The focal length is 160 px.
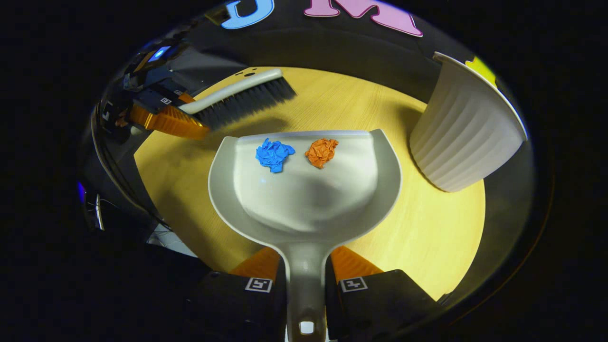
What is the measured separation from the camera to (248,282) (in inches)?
2.30

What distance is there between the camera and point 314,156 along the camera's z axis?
173 mm

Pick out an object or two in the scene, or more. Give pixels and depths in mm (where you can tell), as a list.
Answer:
- dustpan [304,190]: 168 mm
- white garbage bin [463,137]

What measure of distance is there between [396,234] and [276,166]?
0.602ft

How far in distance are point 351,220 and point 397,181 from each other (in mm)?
64

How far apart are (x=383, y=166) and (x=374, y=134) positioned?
0.051m

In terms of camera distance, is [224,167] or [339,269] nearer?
[339,269]

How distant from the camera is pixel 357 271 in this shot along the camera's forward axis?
7.6cm

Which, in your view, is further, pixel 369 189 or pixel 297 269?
pixel 369 189

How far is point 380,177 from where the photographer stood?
0.158m

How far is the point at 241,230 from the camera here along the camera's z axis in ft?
0.381

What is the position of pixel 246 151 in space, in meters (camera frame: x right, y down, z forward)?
(-0.077, -0.035, 0.188)

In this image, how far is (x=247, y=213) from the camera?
156mm

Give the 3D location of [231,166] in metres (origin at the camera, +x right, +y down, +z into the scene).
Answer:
(-0.093, -0.013, 0.176)

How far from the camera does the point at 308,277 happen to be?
83 mm

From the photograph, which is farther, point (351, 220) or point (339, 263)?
point (351, 220)

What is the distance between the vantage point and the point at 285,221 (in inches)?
5.96

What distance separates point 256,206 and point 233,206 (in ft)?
0.087
